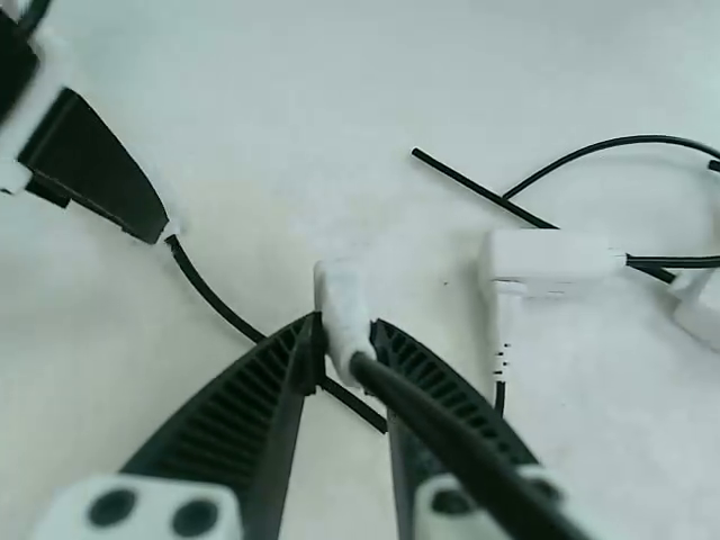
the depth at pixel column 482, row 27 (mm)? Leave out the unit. 321
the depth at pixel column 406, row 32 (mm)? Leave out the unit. 323
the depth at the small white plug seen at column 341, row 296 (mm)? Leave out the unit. 137
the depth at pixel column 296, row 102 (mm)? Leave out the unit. 296
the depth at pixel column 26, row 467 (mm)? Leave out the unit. 202
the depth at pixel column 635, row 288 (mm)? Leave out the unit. 225
